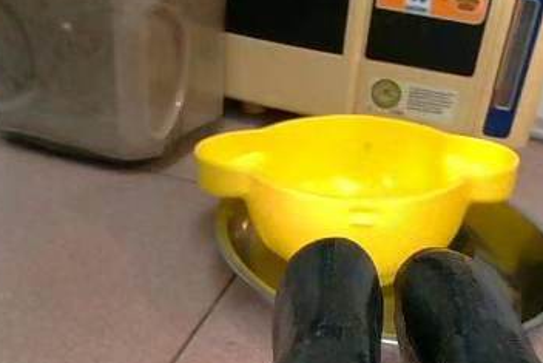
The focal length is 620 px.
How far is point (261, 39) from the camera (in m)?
0.40
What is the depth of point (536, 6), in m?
0.36
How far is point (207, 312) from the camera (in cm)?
26.0
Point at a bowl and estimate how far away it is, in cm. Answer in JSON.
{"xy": [358, 176], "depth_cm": 32.1}
